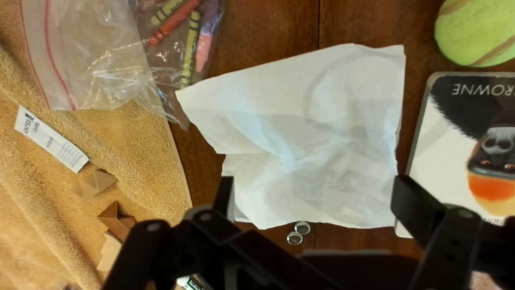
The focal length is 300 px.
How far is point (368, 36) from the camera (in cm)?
25.2
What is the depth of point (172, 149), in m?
0.325
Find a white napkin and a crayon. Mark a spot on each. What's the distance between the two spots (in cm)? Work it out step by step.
White napkin: pixel (297, 114), depth ≈ 27.6 cm
Crayon: pixel (195, 14), depth ≈ 25.4 cm
Gap across the image ≈ 12.3 cm
Depth gap = 27.6 − 25.4 = 2.2 cm
Total distance = √(gap across the image² + depth gap²) = √(12.3² + 2.2²) = 12.5 cm
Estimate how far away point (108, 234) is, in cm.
37.0
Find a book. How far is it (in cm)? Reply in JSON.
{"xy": [462, 155], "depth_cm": 28.2}
